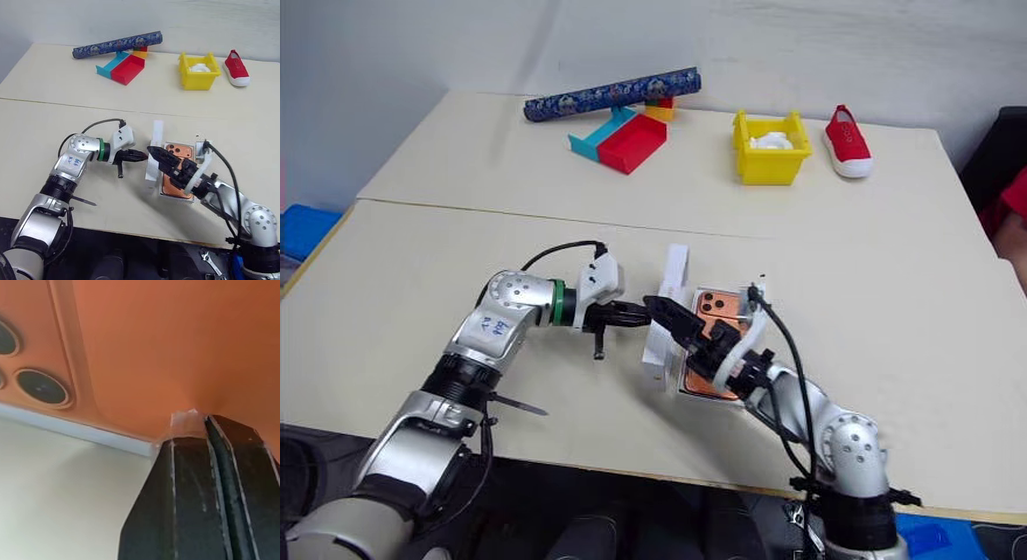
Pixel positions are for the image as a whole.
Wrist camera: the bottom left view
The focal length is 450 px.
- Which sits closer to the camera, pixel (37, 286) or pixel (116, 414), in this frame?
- Pixel (37, 286), by the look of it.
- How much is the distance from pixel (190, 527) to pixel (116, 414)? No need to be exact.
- Approximately 5 centimetres.
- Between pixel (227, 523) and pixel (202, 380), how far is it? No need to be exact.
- Around 3 centimetres.
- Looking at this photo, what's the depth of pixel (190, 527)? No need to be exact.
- Approximately 6 centimetres.
